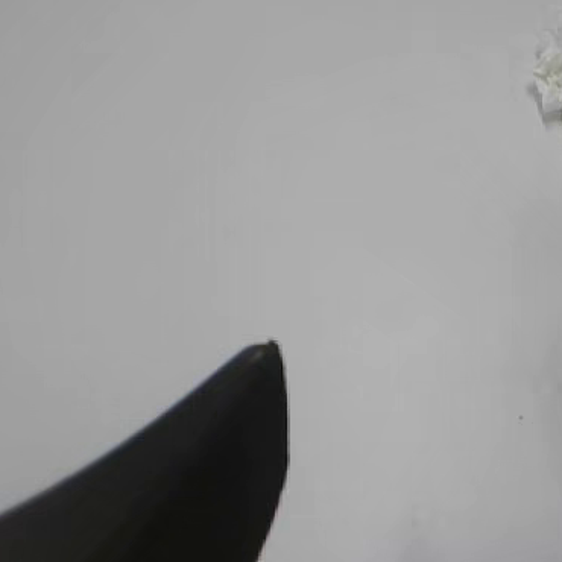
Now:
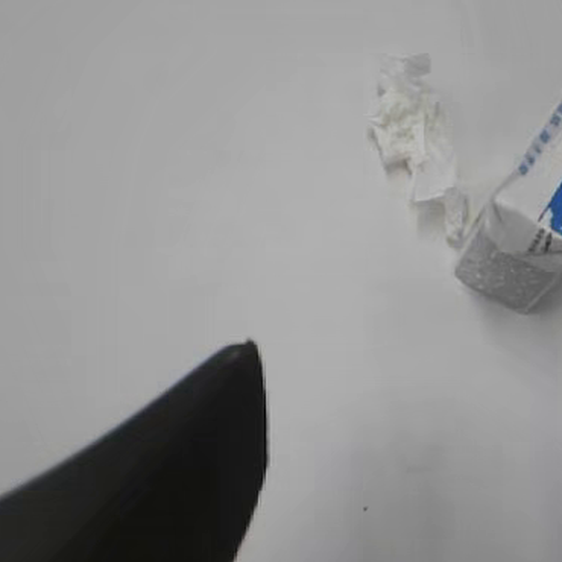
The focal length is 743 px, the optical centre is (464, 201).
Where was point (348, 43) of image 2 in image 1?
[511, 15]
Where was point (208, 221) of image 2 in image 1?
[383, 156]
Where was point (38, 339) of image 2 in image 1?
[234, 243]
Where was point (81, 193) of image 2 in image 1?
[276, 128]
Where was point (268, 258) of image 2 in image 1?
[433, 191]
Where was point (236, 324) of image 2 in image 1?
[404, 244]
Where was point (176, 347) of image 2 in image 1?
[351, 259]
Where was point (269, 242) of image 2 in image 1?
[435, 177]
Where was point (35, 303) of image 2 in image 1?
[234, 213]
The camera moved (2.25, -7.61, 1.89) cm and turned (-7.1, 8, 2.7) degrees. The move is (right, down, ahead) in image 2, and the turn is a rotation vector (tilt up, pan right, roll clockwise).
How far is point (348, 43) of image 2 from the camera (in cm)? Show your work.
In image 1: (511, 15)
Lens distortion: small
With the camera's turn undone = (511, 15) rotated by (7.1, -8, -2.7) degrees = (395, -87)
Parallax in y = -87 - 43 = -130 px
Pixels from centre = -87 - 201 = -288 px
Depth = (focal length * move down - pixels from centre * move ahead) / parallax = (743 * (-7.61) - (-288) * 1.89) / (-130) = (-5654.23 - (-544.32)) / (-130) = -5109.91 / (-130) = 39.3 cm
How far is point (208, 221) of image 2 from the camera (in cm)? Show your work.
In image 1: (383, 156)
Lens distortion: small
With the camera's turn undone = (383, 156) rotated by (7.1, -8, -2.7) degrees = (269, 66)
Parallax in y = 66 - 221 = -155 px
Pixels from centre = 66 - 201 = -135 px
Depth = (focal length * move down - pixels from centre * move ahead) / parallax = (743 * (-7.61) - (-135) * 1.89) / (-155) = (-5654.23 - (-255.15)) / (-155) = -5399.08 / (-155) = 34.8 cm
